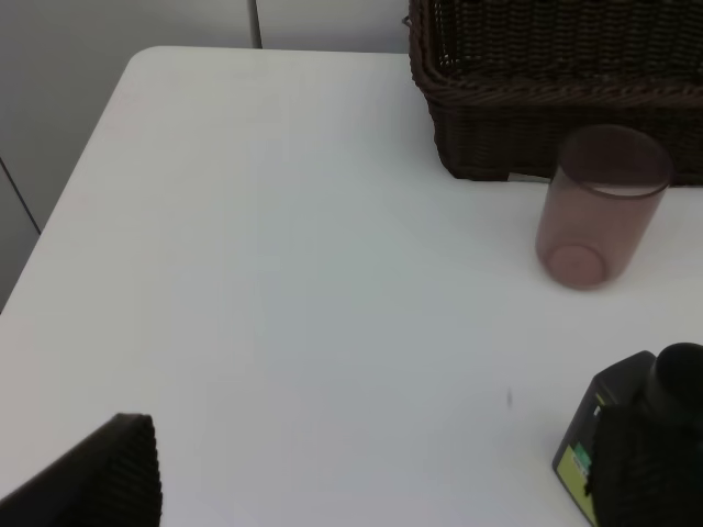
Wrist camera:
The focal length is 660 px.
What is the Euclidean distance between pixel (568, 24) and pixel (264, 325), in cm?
37.9 centimeters
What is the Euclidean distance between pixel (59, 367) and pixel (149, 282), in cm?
8.0 centimeters
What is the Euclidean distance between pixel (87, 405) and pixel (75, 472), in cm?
33.4 centimeters
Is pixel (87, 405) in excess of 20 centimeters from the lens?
yes
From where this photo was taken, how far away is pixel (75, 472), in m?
0.096 meters
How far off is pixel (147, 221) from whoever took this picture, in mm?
502 millimeters
